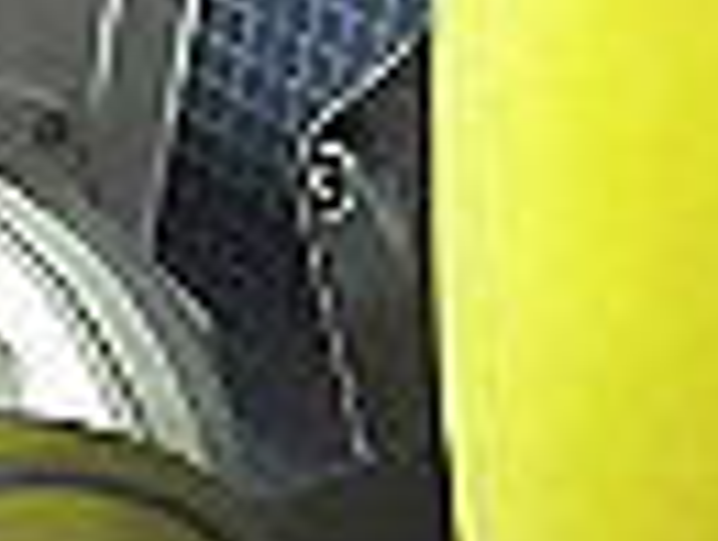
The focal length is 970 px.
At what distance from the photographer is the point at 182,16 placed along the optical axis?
1235 millimetres

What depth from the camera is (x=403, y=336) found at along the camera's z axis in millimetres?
682

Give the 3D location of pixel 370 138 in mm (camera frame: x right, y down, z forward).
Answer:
(10, -92, 685)

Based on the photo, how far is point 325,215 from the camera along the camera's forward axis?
2.377 ft

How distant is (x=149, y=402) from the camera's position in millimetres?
769

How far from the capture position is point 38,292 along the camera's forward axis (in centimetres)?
80.2

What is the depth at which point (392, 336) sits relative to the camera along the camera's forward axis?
0.69 metres

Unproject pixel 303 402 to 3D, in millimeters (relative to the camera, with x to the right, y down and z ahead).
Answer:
(-64, 166, 1236)

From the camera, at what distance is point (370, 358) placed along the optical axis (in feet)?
2.32

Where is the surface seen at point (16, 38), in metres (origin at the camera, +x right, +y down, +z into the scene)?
(-0.360, -0.249, 1.129)

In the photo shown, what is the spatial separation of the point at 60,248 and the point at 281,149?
399 millimetres

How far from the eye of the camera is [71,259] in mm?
821

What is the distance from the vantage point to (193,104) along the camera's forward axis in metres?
1.28
